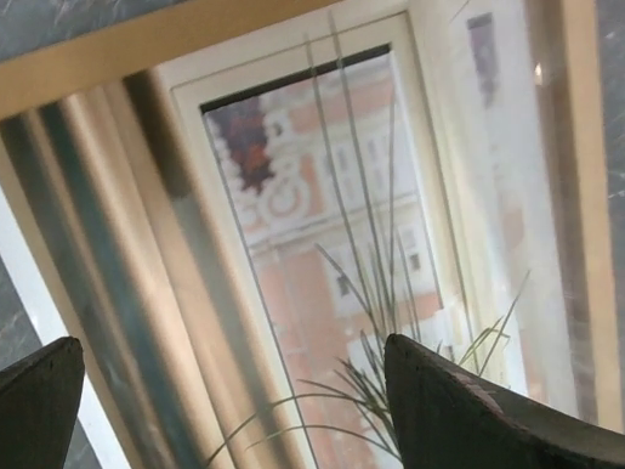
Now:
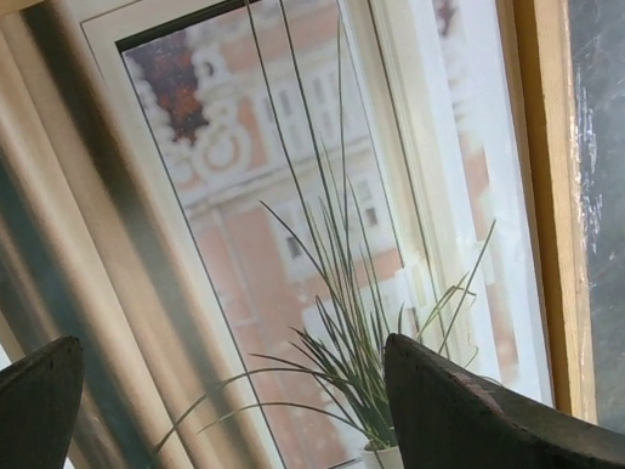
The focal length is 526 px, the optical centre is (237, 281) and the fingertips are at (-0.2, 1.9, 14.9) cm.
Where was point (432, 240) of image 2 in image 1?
[470, 286]
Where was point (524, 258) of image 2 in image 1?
[557, 306]
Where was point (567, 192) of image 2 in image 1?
[600, 248]
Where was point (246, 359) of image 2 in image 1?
[294, 383]
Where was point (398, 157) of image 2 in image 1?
[441, 210]
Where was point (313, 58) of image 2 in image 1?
[369, 123]
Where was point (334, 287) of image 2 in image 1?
[377, 322]
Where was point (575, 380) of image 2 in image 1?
[604, 421]
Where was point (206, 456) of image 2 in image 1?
out of view
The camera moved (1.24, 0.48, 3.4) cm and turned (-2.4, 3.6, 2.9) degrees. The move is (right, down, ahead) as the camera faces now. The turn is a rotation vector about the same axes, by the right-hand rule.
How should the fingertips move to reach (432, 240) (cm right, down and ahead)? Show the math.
Match in image 1: (470, 286)
Lens distortion: small
Corrected for the turn = (470, 286) rotated by (2.4, -3.6, -2.9) degrees = (431, 253)
Parallax in y = 253 - 240 = 13 px
Pixels from centre = 253 - 281 = -28 px
Depth = (focal length * move down - pixels from centre * move ahead) / parallax = (526 * 0.48 - (-28) * 3.4) / 13 = (252.48 - (-95.2)) / 13 = 347.68 / 13 = 26.7 cm
Right of the camera = (x - centre x) * depth / focal length = (432 - 237) * 26.7 / 526 = 9.9 cm
Down from the camera = (y - centre y) * depth / focal length = (240 - 281) * 26.7 / 526 = -2.1 cm
From the fingertips = (right, down, depth) - fingertips = (9.9, -2.1, 26.7) - (-0.2, 1.9, 14.9) = (10.1, -4.0, 11.8) cm
Between the fingers? no
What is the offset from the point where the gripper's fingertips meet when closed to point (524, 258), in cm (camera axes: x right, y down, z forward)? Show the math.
Match in image 1: (557, 306)
Lens distortion: small, but there's too little parallax to triangulate reliably
Depth: about 28.5 cm
Right of the camera: about 15.7 cm
Down from the camera: about -1.3 cm
From the fingertips = (right, down, depth) - fingertips = (15.7, -1.3, 28.5) - (-0.2, 1.9, 14.9) = (15.9, -3.2, 13.6) cm
Between the fingers? no
